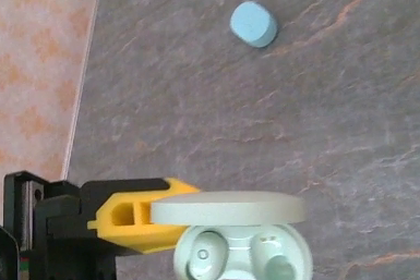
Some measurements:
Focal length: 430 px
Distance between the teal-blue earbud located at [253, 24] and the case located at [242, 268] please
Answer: 39.0 cm
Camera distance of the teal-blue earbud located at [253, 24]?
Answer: 49.0 cm
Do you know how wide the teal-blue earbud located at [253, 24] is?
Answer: 4.3 cm
